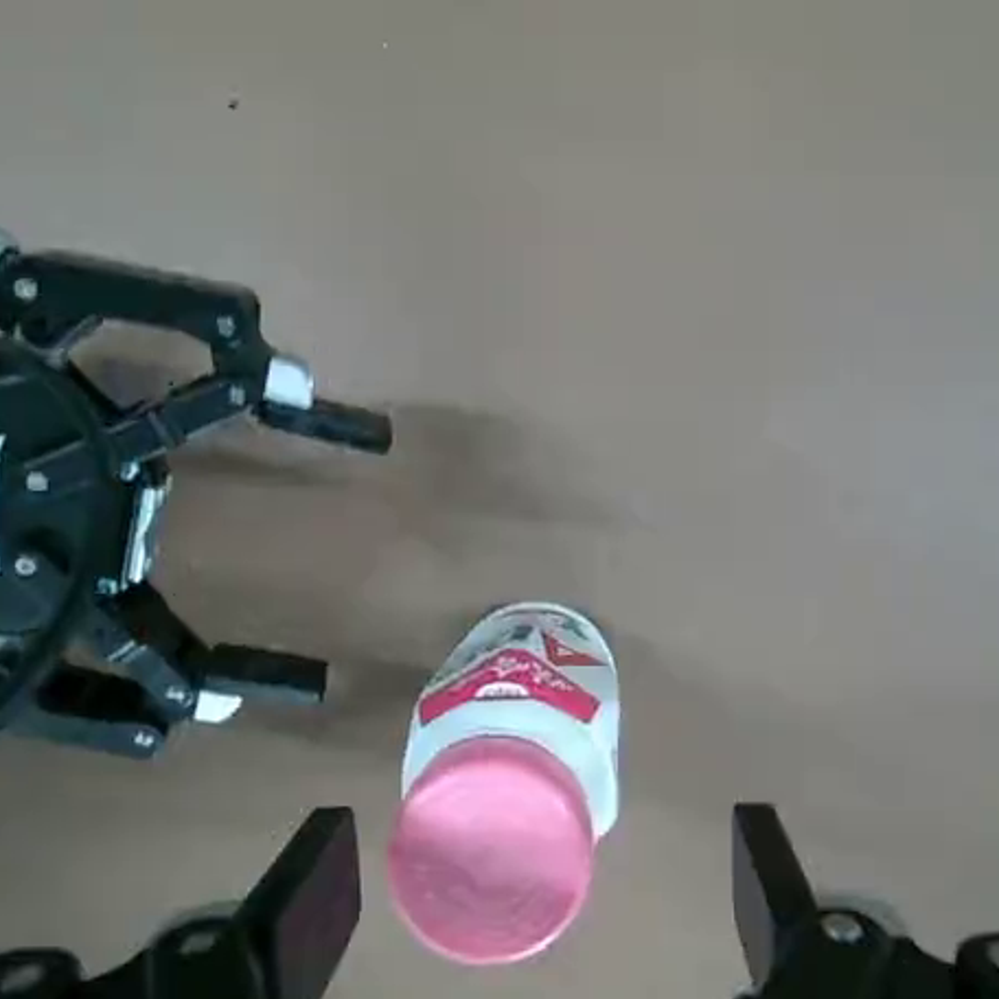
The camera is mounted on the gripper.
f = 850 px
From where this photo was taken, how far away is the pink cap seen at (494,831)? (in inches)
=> 5.8 in or so.
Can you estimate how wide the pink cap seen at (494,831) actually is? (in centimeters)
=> 3.6 cm
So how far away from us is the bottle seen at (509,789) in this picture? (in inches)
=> Approximately 5.9 in.
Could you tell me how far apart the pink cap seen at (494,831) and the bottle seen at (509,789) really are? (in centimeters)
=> About 0.8 cm, straight-line.
